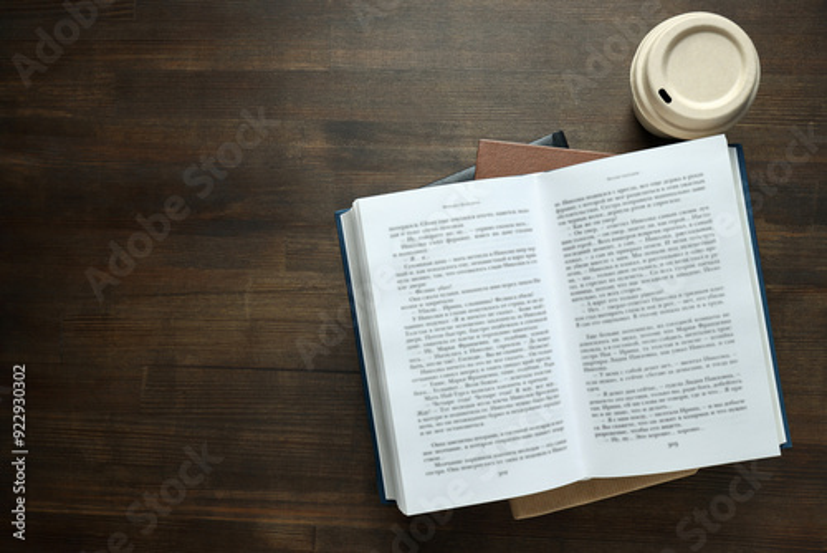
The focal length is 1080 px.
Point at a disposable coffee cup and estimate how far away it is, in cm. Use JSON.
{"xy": [693, 76], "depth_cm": 68.9}
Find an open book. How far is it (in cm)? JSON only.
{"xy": [563, 325], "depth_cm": 68.9}
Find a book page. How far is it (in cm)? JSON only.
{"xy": [662, 312], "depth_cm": 68.0}
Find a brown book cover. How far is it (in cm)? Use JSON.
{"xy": [586, 489], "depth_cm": 70.6}
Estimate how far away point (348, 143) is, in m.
0.779
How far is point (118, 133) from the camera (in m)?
0.794
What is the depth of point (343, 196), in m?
0.777
